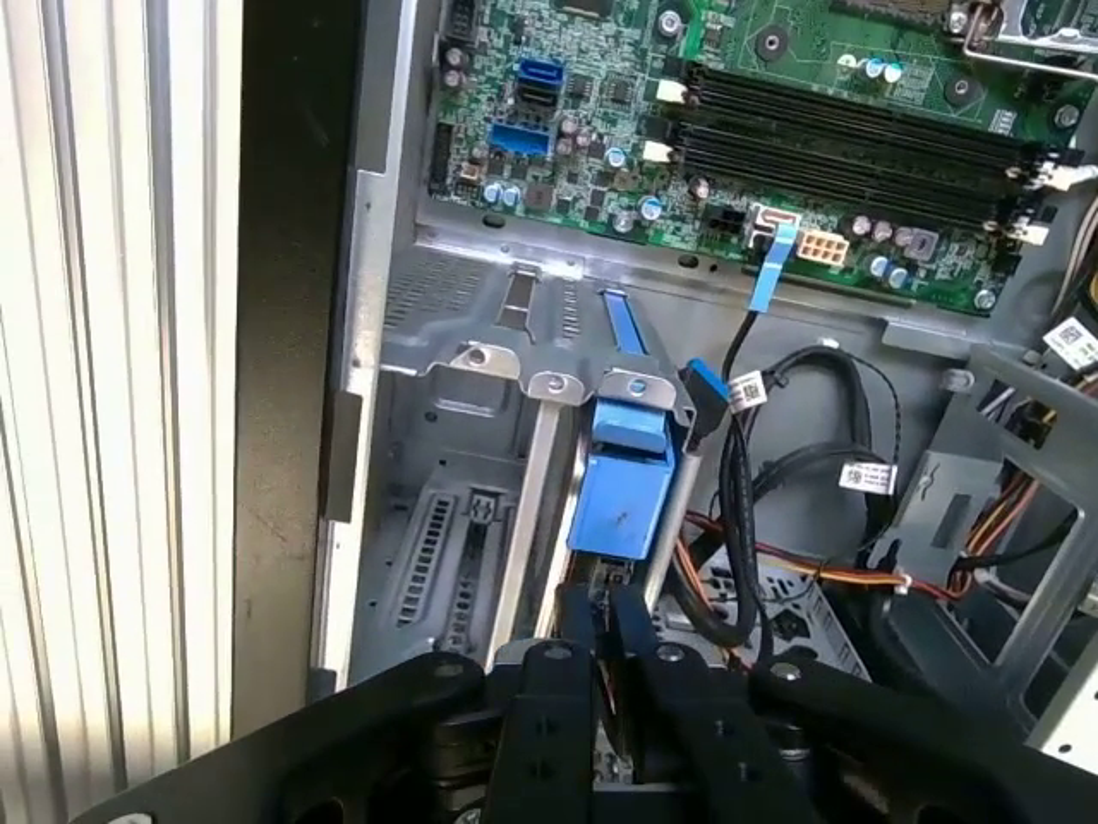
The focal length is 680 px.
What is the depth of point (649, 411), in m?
0.157
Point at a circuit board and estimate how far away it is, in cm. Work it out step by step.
Location: (551, 98)
Endpoints: (443, 45), (1014, 173)
Size in pixels = √((1014 - 443)² + (173 - 45)²) = 585 px
Physical size ≈ 22.6 cm
Depth = focal length · physical size / size in pixels = 680 · 22.6 / 585 = 26.3 cm
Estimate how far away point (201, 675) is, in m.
0.396
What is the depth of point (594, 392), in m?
0.156
